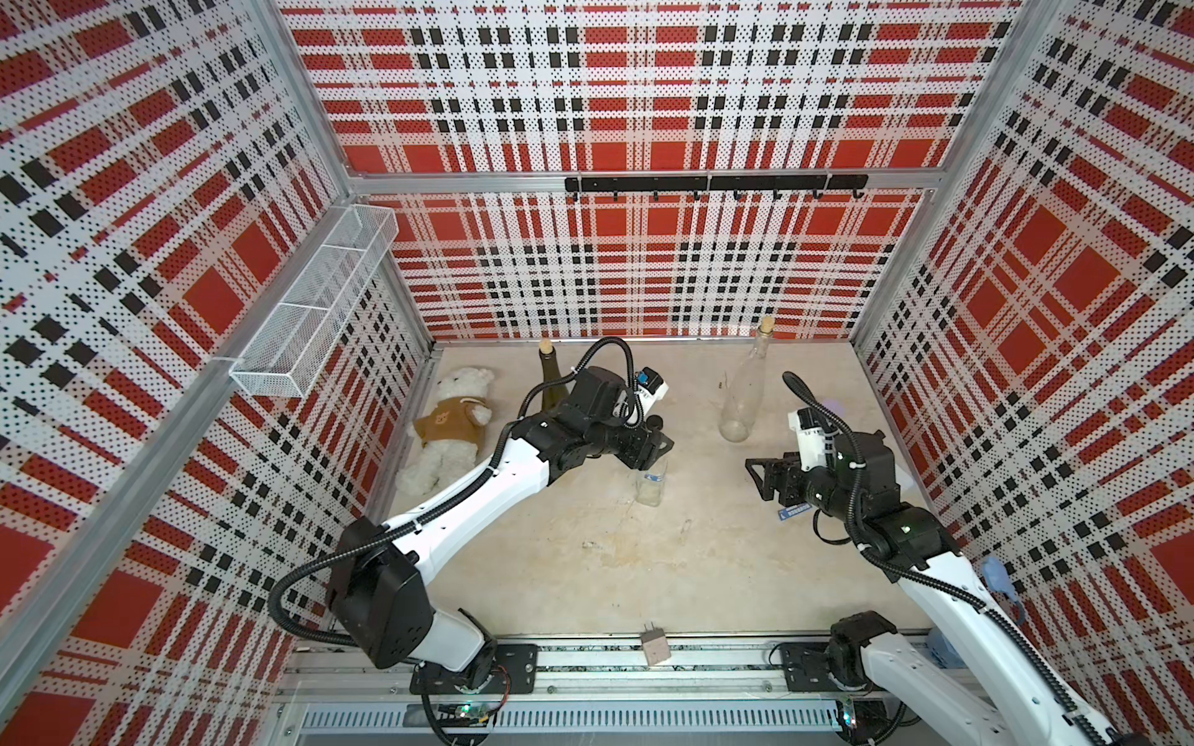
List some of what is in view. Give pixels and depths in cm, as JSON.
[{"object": "small beige plug adapter", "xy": [656, 648], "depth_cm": 75.3}, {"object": "white teddy bear brown shirt", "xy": [449, 436], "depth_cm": 97.2}]
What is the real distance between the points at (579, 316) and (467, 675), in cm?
85.4
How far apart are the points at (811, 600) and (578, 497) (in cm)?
47.9
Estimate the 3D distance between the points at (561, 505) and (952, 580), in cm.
66.8
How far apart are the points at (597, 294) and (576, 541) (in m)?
0.615
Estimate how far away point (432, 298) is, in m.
1.160
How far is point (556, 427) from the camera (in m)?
0.577
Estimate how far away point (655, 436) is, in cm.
69.8
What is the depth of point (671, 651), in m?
0.770
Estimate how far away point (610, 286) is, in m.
1.164
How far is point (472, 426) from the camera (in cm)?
96.8
